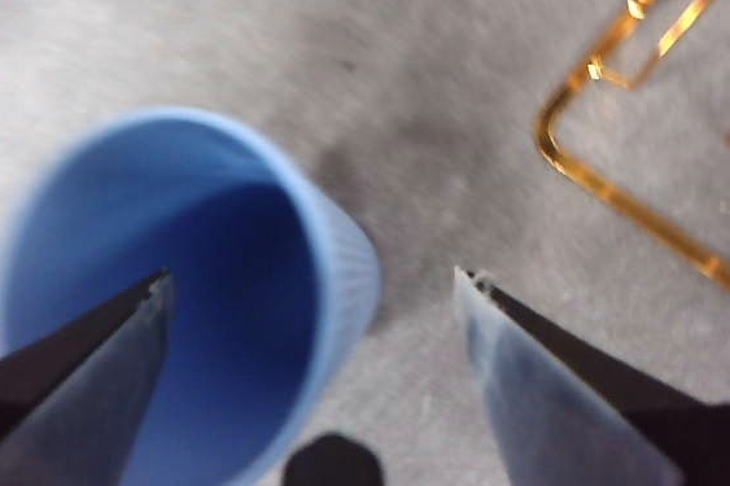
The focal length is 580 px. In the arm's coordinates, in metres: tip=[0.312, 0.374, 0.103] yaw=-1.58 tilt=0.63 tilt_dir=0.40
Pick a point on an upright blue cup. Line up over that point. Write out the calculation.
Upright blue cup: at (240, 298)
Spot straight below the gripper: (359, 287)
Offset right in the image ~ -0.054 m
Offset up in the image ~ -0.003 m
Image right, in the arm's axes = (cos(yaw), sin(yaw)) = (cos(-1.58), sin(-1.58)) = (-0.009, -1.000)
Image up, in the arm's axes = (-sin(yaw), cos(yaw)) = (1.000, -0.009)
Move = offset right * image right + offset up * image up = -0.054 * (-0.009, -1.000) + (-0.003) * (1.000, -0.009) = (-0.003, 0.054) m
Goal = tip + move = (0.312, 0.374) + (-0.003, 0.054) = (0.309, 0.428) m
Length of the move = sqrt((-0.003)**2 + 0.054**2) = 0.054 m
Lined up already (within 0.02 m)? 0.054 >= 0.02, so no
